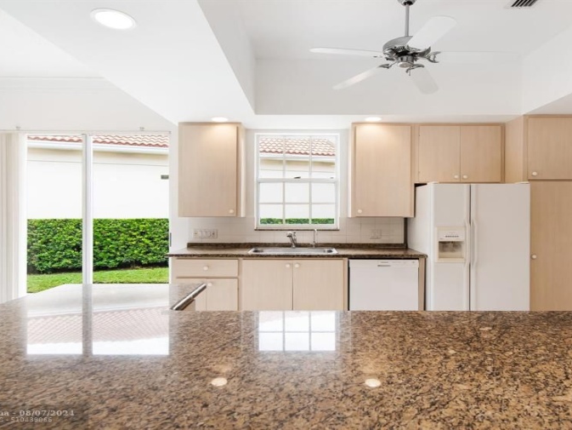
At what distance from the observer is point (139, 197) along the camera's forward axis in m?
4.08

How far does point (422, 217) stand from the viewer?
3.27 m

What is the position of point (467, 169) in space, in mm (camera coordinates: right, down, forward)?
(1830, -454, 3385)

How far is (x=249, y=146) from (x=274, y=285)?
1.63 meters

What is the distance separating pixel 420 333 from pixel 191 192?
3036 millimetres

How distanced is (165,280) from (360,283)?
234cm

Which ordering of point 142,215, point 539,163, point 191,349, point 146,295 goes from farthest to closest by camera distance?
point 142,215 > point 539,163 > point 146,295 > point 191,349

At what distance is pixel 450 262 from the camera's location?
9.80 ft

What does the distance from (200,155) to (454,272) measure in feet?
8.79

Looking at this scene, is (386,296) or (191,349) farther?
(386,296)

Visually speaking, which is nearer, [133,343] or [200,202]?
[133,343]

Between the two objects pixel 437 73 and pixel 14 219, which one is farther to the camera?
pixel 14 219

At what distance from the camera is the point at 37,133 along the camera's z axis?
4.03 metres

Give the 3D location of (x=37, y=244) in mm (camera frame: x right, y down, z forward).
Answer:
(-2885, 347, 4162)

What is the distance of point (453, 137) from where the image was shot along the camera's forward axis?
341cm

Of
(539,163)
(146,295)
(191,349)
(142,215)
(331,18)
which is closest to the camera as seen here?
(191,349)

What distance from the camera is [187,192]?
141 inches

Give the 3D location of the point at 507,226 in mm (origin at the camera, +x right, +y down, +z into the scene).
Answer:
(1963, 98, 2948)

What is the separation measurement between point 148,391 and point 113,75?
92.1 inches

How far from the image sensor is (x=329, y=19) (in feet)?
8.45

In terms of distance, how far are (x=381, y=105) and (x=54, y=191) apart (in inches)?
148

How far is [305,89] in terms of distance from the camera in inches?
130

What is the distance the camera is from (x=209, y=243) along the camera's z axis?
12.9ft
